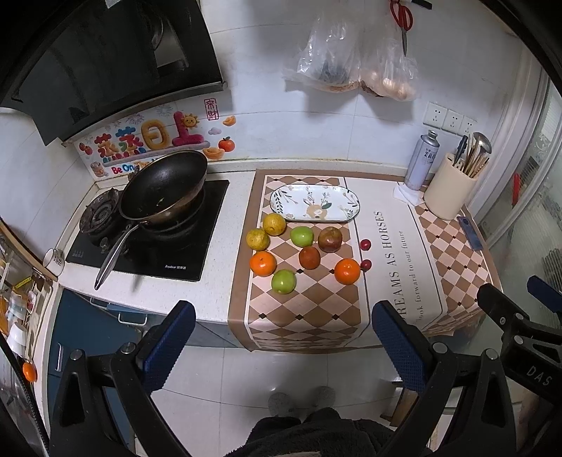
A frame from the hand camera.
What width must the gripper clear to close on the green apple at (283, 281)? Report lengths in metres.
0.056 m.
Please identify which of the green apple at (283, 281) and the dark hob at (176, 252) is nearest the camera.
The green apple.
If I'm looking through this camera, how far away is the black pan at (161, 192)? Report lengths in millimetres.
642 mm.
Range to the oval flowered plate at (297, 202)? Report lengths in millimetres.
667 mm.
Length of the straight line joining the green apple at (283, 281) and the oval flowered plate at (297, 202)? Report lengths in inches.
11.4 in.
